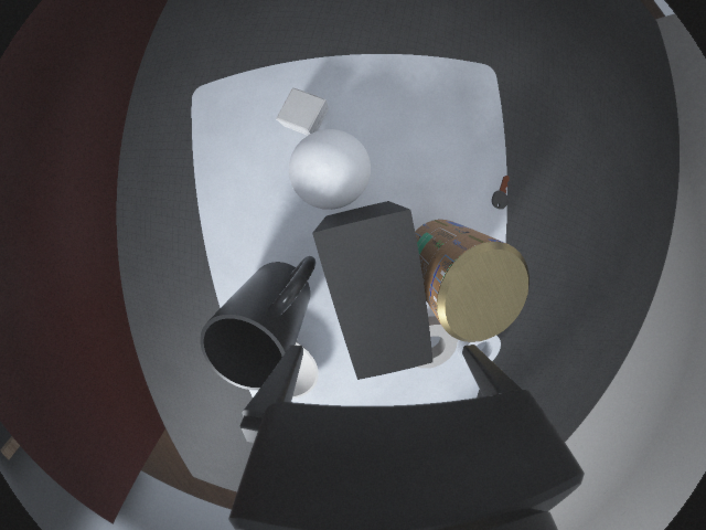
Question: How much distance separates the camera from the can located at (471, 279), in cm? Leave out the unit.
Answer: 14.5

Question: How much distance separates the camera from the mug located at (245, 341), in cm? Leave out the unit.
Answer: 20.9

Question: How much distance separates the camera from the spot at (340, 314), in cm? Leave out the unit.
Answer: 17.1

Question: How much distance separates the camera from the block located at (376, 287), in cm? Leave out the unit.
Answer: 16.5

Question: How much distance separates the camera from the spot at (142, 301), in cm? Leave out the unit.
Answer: 27.0

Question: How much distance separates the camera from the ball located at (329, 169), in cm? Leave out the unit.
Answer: 16.6

